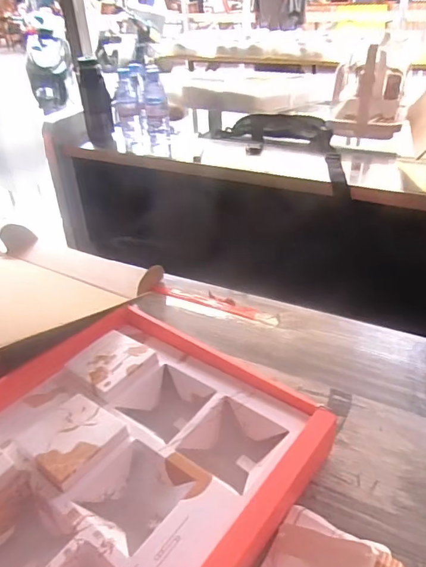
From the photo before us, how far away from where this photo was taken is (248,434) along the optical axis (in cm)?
51.0

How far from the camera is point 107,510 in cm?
45.7

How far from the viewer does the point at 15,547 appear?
1.422 ft

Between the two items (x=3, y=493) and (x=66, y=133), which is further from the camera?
(x=66, y=133)

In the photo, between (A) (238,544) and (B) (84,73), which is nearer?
(A) (238,544)

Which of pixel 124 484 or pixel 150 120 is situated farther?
pixel 150 120

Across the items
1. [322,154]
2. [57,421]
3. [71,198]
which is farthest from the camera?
[71,198]

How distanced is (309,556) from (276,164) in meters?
0.873

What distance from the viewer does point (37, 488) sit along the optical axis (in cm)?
45.2

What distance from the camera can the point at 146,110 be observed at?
1196mm

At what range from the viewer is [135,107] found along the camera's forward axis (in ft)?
3.948

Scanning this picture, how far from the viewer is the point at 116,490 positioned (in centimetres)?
46.6

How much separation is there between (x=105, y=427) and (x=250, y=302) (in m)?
0.355

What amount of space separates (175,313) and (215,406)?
0.879ft

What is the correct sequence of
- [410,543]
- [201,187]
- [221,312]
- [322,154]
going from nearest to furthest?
[410,543] → [221,312] → [322,154] → [201,187]

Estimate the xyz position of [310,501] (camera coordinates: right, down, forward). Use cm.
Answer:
(10.1, 22.6, 46.5)

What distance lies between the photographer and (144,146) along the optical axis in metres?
1.263

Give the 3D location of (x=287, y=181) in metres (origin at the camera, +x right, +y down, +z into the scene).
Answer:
(0.165, -0.226, 0.993)

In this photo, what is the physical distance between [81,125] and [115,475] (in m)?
1.139

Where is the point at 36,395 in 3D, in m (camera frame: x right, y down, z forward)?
(-0.217, 0.138, 0.552)

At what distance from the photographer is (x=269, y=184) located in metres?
1.026

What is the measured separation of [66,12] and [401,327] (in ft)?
7.611

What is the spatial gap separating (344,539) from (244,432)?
14.7 cm
